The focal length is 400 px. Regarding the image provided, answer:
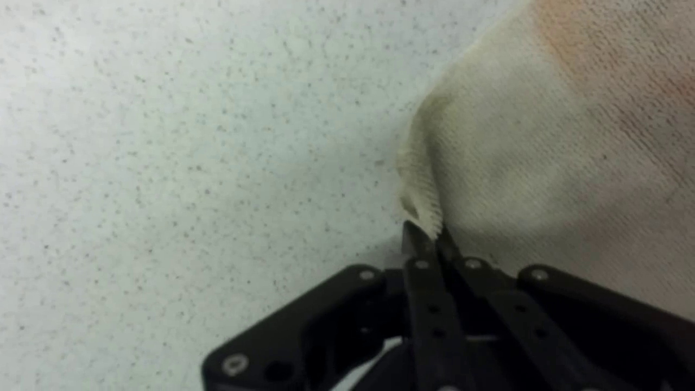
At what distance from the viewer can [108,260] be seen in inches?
6.96

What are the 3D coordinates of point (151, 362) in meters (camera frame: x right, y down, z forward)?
(-0.095, 0.080, 0.193)

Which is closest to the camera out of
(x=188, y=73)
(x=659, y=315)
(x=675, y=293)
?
(x=659, y=315)

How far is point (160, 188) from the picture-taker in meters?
0.17

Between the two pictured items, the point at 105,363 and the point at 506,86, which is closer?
the point at 506,86

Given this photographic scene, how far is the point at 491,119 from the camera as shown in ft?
0.52

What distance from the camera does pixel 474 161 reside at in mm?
164

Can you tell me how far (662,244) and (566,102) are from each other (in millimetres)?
76

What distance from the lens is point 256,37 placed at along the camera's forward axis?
151mm

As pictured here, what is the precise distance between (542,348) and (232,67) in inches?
5.44

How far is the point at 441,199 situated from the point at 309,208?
0.185ft

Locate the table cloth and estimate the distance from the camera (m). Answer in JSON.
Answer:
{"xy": [548, 163], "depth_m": 0.162}

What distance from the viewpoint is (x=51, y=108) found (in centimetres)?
15.7

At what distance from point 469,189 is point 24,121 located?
0.596 ft

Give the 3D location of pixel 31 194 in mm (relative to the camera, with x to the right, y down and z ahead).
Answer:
(-133, -1, 167)

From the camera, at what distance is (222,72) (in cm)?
15.5

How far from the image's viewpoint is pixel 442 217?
16.9cm

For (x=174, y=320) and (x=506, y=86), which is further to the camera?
(x=174, y=320)
